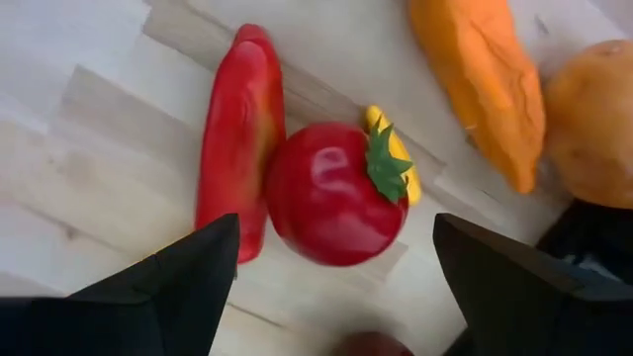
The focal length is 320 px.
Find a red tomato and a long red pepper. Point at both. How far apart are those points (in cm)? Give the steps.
Red tomato: at (334, 194), depth ≈ 13.0 cm
Long red pepper: at (237, 138), depth ≈ 15.1 cm
Offset across the image ≈ 5.1 cm
Depth offset = 15.1 - 13.0 = 2.1 cm
Total distance = √(offset across the image² + depth offset²) = √(5.1² + 2.1²) = 5.5 cm
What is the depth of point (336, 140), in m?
0.137
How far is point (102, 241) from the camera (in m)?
0.192
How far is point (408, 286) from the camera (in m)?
0.217
